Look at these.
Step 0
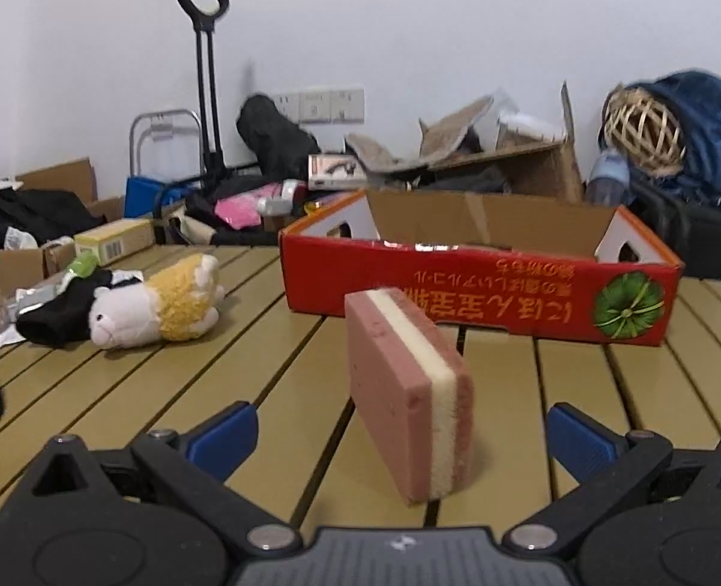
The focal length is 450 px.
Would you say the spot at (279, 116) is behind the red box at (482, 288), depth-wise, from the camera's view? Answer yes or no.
Yes
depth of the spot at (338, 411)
26.8 cm
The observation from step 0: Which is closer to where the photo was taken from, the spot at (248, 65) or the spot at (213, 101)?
The spot at (213, 101)
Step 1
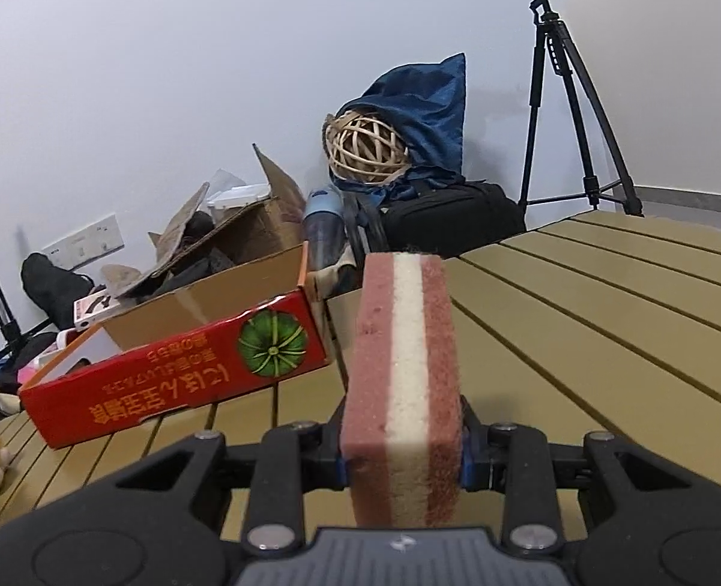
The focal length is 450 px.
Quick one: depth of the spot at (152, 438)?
34.5 cm
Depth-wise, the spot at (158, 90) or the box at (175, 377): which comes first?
The box at (175, 377)
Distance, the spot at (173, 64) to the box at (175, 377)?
96.9 cm
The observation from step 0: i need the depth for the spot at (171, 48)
112.7 cm
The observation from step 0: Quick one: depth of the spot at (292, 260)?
38.2 cm
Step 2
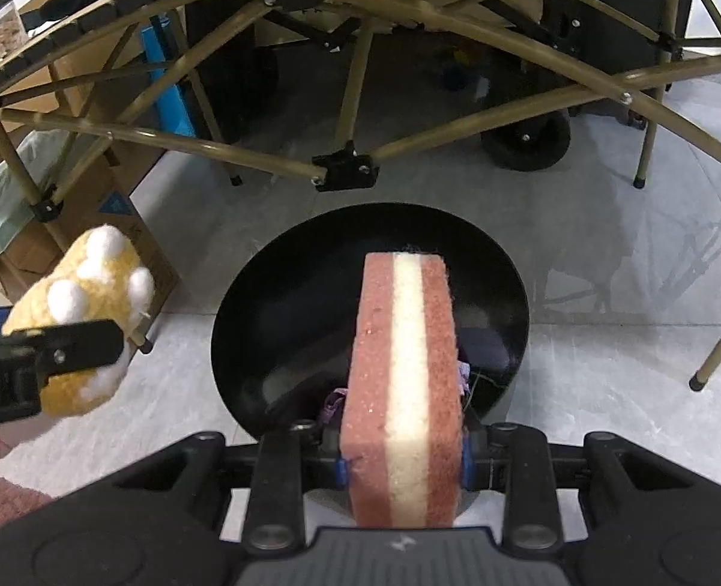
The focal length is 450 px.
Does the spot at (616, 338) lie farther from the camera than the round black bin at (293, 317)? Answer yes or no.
Yes
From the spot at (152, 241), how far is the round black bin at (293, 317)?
43.0 cm
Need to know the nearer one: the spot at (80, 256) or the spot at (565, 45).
The spot at (80, 256)
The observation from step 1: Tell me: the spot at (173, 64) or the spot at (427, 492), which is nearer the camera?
The spot at (427, 492)
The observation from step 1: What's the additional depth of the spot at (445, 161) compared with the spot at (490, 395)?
66.2 cm
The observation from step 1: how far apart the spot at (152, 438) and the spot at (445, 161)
79.5 cm
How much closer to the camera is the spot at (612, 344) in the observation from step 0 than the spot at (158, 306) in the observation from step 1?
26.0 cm
